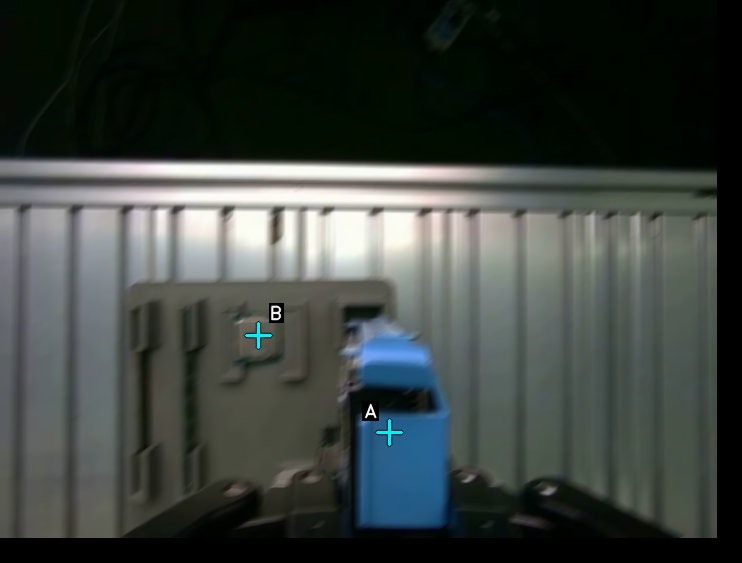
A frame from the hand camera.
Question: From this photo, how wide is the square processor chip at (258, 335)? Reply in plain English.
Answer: Roughly 1.3 inches.

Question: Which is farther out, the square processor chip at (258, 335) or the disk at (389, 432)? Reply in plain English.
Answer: The square processor chip is more distant.

